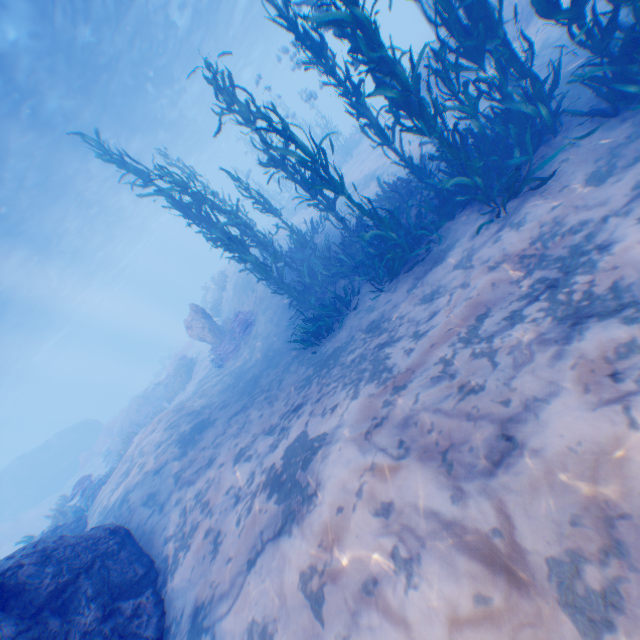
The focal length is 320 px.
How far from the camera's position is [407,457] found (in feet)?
10.8

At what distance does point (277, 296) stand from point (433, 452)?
10339 millimetres

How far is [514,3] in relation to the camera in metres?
11.3

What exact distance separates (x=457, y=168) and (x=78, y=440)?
4013 cm

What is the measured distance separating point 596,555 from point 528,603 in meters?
0.58

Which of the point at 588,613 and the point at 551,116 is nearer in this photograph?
the point at 588,613

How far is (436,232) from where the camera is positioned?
24.5ft

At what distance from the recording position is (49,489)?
29.7m

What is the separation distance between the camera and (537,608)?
88.5 inches

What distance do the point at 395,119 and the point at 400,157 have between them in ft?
6.81

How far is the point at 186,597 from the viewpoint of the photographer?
15.4 ft

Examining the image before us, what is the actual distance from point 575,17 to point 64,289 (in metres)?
41.5

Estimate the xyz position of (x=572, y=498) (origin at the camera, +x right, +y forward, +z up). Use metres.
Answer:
(1.92, 2.44, -1.36)

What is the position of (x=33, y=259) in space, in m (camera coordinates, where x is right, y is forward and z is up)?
(-20.45, 22.84, 4.32)

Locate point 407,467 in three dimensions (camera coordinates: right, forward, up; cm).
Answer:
(88, 321, -148)

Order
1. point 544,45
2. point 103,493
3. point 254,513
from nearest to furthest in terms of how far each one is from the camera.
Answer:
point 254,513 → point 544,45 → point 103,493

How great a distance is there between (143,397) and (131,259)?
1418 inches

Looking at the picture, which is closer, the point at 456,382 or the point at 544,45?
the point at 456,382

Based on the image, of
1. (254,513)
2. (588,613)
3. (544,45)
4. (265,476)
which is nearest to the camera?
(588,613)

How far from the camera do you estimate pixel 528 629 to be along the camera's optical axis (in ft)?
7.30

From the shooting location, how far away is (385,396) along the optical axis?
166 inches

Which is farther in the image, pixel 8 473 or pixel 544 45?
pixel 8 473

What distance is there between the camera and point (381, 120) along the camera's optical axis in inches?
974
